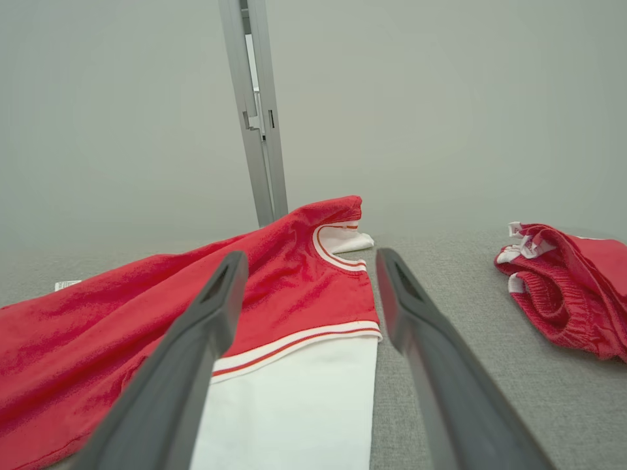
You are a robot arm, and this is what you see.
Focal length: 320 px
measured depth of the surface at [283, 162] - 69.0 cm
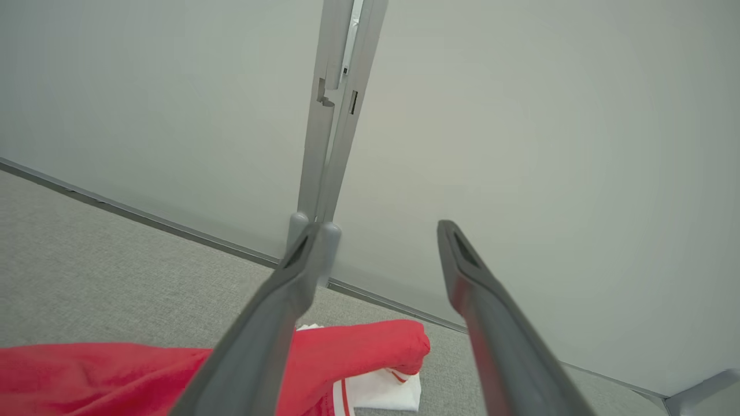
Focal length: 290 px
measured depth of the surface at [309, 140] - 48.1 cm
